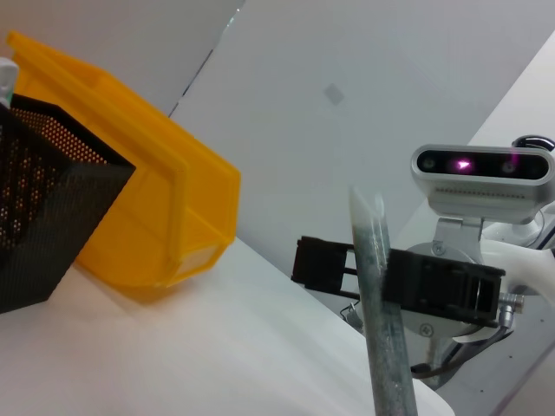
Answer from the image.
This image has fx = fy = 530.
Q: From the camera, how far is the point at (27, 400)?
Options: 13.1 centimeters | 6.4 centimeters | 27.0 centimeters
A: 27.0 centimeters
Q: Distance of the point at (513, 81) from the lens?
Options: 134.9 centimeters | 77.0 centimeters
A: 77.0 centimeters
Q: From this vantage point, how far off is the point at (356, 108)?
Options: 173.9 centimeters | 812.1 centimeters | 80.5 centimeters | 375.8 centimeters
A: 80.5 centimeters
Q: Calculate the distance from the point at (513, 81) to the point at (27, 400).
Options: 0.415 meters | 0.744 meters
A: 0.744 meters
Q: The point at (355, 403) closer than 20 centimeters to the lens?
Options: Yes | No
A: No
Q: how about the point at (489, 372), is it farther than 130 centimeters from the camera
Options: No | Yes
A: Yes
